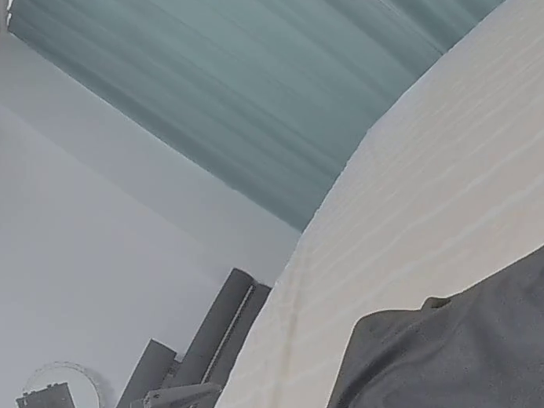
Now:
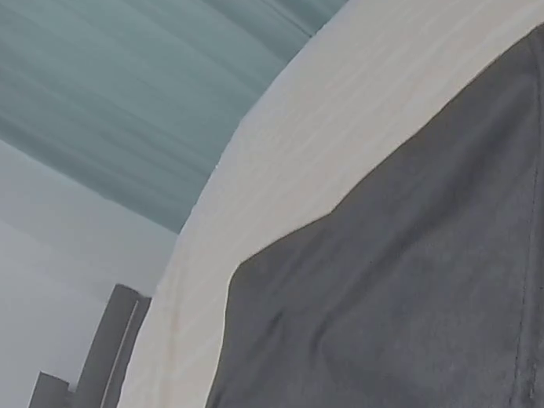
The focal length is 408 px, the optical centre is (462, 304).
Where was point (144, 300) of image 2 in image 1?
[260, 288]
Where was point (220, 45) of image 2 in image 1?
[353, 56]
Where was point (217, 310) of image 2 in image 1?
[337, 331]
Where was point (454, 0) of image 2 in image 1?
out of view
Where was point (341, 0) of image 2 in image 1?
[474, 19]
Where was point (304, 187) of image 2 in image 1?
[438, 227]
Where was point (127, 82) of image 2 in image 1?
[262, 83]
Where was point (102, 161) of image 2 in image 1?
[233, 153]
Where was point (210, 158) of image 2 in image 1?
[336, 161]
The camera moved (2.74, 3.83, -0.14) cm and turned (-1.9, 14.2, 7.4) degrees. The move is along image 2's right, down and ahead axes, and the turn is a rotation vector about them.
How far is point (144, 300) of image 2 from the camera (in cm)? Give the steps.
Match in image 1: (260, 288)
Lens distortion: too large to triangulate
Estimated depth ≈ 205.0 cm
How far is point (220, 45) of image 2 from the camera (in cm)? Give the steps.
Match in image 1: (353, 56)
Lens distortion: too large to triangulate
Estimated depth ≈ 140.4 cm
